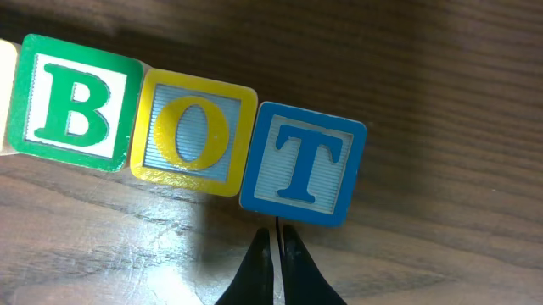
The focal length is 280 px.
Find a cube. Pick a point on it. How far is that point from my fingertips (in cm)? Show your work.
Where the fingertips would meet: at (268, 252), depth ≈ 9.5 cm
Cube: at (308, 142), depth ≈ 7.4 cm
Forward = object depth - fingertip depth = 7.4 - 9.5 = -2.1 cm
Right of the fingertips ≈ 1.1 cm
Down from the fingertips ≈ -3.7 cm
Total distance = sqrt(forward^2 + right^2 + down^2) = sqrt((-2.1)^2 + 1.1^2 + (-3.7)^2) = 4.4 cm
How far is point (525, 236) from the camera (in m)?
0.113
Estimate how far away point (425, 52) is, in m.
0.103
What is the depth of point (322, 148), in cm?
7.4
